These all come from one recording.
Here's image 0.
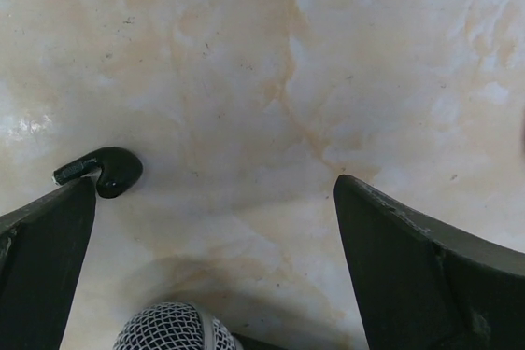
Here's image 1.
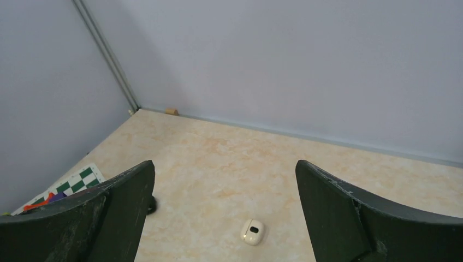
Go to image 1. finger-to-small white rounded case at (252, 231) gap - 41.0 cm.
